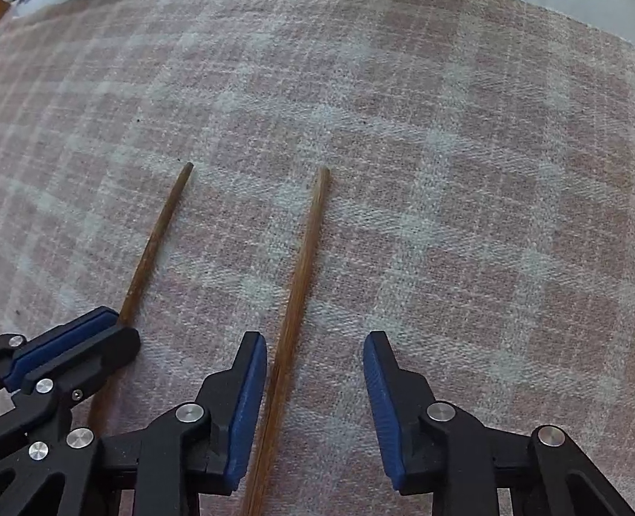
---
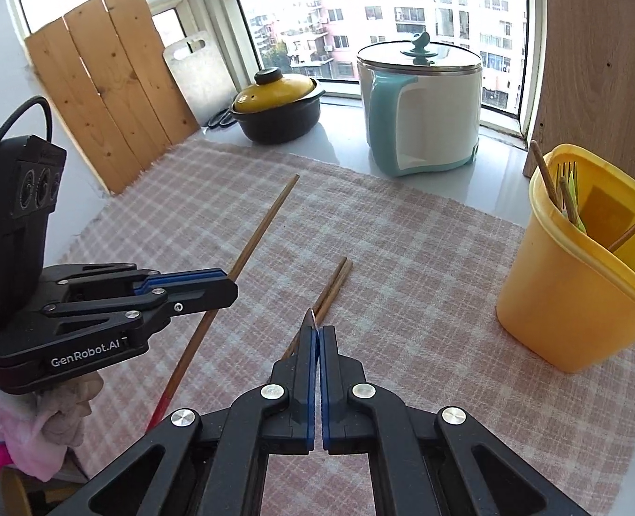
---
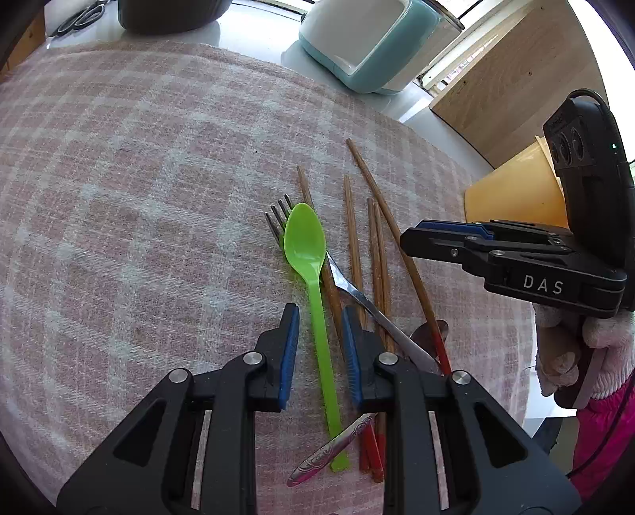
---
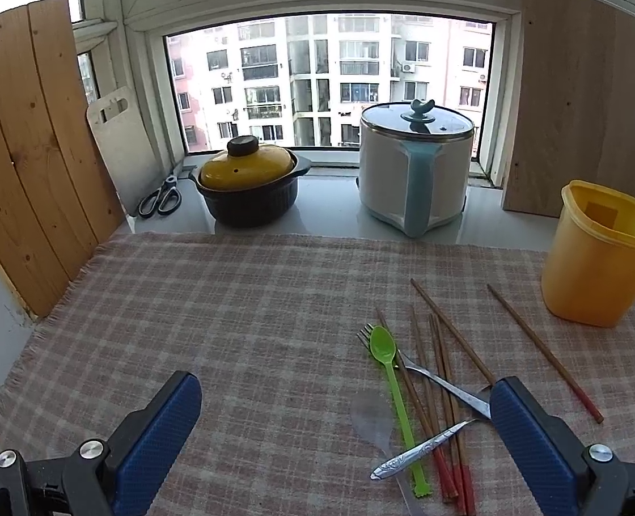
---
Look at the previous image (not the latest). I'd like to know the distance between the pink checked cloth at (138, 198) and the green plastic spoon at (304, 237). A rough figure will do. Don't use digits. one hundred one millimetres
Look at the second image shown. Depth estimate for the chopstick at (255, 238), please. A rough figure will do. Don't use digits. three hundred thirty-eight millimetres
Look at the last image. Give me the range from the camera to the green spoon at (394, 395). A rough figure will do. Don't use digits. two hundred ninety-one millimetres
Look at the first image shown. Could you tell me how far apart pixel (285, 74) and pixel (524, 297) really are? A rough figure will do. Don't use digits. one hundred thirty-nine millimetres
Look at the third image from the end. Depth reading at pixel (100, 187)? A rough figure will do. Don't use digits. four hundred eighty-six millimetres
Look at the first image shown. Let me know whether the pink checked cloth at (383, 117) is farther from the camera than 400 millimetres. no
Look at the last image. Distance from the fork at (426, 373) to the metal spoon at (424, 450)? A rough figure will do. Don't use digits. eighty-one millimetres
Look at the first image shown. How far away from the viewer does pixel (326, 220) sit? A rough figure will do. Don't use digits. one hundred thirty-nine millimetres
